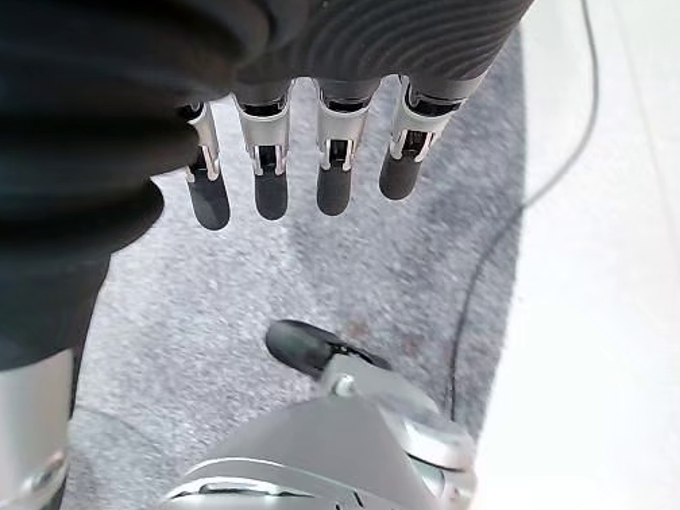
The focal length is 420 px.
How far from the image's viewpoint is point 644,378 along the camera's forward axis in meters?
0.645

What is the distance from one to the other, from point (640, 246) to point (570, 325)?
16.7cm

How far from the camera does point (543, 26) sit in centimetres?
78.8

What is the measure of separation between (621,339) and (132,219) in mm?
750

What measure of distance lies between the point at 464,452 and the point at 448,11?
0.969 ft

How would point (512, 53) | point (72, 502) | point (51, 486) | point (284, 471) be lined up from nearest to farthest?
point (51, 486)
point (284, 471)
point (72, 502)
point (512, 53)

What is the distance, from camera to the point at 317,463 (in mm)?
171

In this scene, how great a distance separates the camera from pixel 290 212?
66.7 centimetres

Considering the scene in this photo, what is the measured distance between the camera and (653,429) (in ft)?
2.060

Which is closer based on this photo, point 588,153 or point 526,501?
point 526,501

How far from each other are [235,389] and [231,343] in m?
0.067

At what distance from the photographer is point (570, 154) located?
72.6 centimetres

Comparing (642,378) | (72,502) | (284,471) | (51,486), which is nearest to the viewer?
(51,486)

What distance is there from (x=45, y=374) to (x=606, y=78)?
2.950ft

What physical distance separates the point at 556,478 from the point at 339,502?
1.962 ft

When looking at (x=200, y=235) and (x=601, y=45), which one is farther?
(x=601, y=45)

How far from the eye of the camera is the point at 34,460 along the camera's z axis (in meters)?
0.067

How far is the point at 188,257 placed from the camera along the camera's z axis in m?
0.643

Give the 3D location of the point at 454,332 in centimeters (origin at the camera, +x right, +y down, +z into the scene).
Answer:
(16.5, 11.4, 63.1)

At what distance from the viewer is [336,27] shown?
0.091 metres

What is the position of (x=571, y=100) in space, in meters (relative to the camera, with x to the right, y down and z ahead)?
(0.363, -0.240, 0.753)

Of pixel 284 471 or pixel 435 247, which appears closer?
pixel 284 471

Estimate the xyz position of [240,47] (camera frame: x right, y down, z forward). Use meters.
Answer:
(-0.016, -0.033, 0.071)
